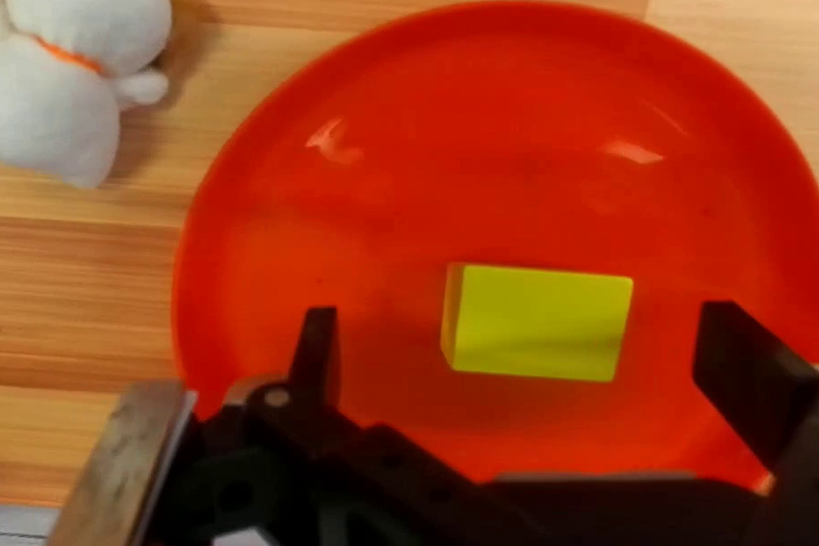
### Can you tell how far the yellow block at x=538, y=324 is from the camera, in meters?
Along the camera's viewing axis, the yellow block at x=538, y=324 is 0.200 meters out.

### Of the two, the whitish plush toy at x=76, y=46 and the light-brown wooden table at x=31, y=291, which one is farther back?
Given the whitish plush toy at x=76, y=46 and the light-brown wooden table at x=31, y=291, the farther one from the lens is the light-brown wooden table.

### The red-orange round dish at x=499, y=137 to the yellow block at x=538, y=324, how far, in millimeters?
The distance of the red-orange round dish at x=499, y=137 from the yellow block at x=538, y=324 is about 57 millimeters.

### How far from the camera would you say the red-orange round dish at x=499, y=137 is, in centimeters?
The estimated depth of the red-orange round dish at x=499, y=137 from the camera is 19.1 centimeters.

